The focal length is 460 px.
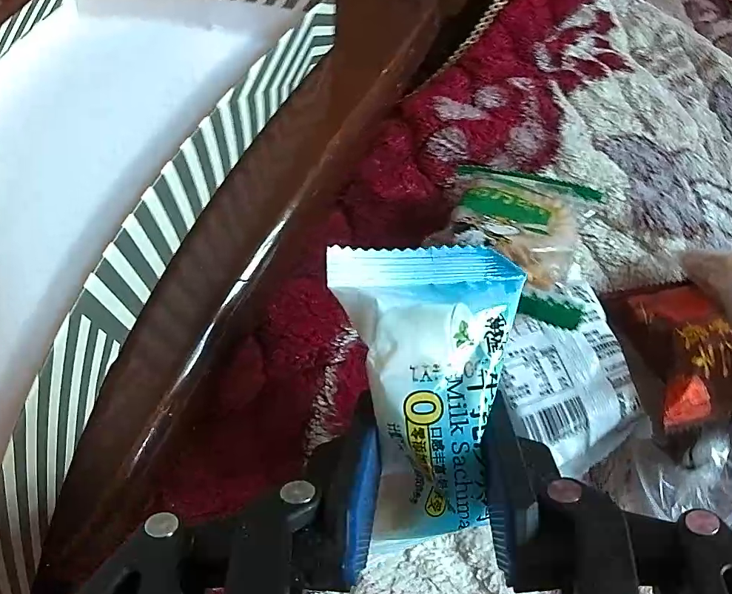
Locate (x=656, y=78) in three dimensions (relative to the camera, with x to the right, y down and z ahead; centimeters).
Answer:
(21.2, -16.6, 25.9)

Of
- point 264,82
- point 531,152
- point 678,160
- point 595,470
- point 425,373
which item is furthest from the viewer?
point 678,160

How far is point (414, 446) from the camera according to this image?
100 mm

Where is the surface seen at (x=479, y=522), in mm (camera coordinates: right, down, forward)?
(27, 58, 103)

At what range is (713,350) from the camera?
12.6cm

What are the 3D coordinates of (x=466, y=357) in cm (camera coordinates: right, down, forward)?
(2.2, 1.4, 9.9)

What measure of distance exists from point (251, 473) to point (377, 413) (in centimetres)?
7.6

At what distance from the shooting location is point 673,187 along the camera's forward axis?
206 mm

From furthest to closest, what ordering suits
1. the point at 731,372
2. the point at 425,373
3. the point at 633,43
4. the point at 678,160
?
the point at 633,43 → the point at 678,160 → the point at 731,372 → the point at 425,373

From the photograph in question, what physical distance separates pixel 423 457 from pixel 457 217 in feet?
0.306

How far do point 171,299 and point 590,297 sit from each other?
6.19 inches

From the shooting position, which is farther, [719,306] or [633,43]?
[633,43]

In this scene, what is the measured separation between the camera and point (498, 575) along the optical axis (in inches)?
5.12

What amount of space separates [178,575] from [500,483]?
6.3 centimetres

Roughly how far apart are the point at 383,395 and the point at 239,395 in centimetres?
8.9

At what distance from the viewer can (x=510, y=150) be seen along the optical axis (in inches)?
7.85

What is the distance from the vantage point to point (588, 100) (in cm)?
23.4

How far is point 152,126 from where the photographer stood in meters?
0.188

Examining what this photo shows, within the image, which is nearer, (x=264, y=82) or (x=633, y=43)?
(x=264, y=82)

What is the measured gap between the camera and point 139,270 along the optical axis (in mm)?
139

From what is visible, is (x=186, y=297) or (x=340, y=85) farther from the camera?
(x=340, y=85)

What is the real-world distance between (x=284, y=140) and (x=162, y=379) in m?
0.112

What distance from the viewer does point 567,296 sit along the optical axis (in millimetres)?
150
